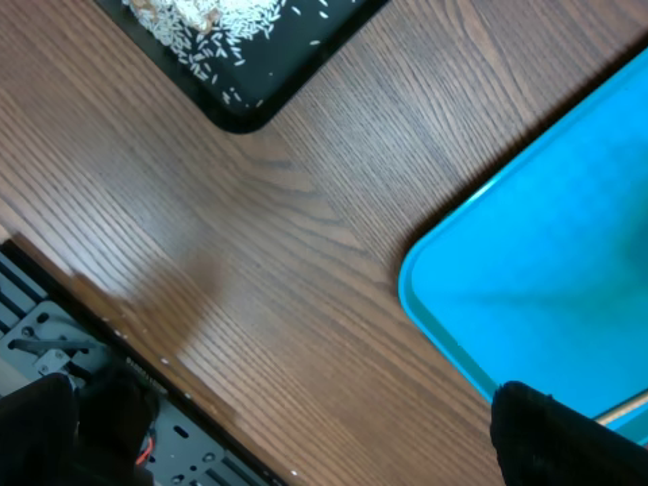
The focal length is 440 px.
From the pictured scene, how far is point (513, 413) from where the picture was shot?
92 millimetres

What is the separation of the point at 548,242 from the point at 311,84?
229 millimetres

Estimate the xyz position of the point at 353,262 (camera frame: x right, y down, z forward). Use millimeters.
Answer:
(23, 16, 361)

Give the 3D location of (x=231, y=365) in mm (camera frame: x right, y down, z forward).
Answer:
(-82, 108, 381)

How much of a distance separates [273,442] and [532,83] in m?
0.374

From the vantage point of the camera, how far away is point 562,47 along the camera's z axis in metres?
0.323

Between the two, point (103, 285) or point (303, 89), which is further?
point (103, 285)

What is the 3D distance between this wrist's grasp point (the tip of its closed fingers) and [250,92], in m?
0.258

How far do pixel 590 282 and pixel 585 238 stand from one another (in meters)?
0.042

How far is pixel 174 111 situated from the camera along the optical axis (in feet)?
1.014

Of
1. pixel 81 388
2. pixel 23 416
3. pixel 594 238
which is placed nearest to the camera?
pixel 23 416

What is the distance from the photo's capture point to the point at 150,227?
334 mm

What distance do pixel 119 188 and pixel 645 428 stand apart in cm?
51.2

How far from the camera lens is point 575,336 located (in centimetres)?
40.1

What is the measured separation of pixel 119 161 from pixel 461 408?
368 mm

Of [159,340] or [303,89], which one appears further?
[159,340]

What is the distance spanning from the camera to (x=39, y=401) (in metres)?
0.078

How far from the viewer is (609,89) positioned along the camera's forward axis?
12.98 inches

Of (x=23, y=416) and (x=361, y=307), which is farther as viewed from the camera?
(x=361, y=307)

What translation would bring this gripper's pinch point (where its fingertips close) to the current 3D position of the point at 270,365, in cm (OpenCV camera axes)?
(-3.9, 7.4, 29.0)

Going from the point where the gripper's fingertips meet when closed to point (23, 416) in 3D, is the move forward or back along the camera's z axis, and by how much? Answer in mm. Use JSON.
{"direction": "back", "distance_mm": 22}

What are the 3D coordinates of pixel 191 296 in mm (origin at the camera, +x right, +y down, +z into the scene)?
(-111, 44, 357)

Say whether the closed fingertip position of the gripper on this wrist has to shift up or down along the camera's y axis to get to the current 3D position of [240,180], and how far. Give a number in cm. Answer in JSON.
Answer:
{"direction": "up", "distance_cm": 8.2}

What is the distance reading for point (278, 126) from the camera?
320 millimetres

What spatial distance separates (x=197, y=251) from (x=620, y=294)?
0.358 metres

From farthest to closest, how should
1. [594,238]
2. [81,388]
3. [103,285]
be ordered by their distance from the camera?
[594,238], [103,285], [81,388]

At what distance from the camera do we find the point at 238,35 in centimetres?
29.2
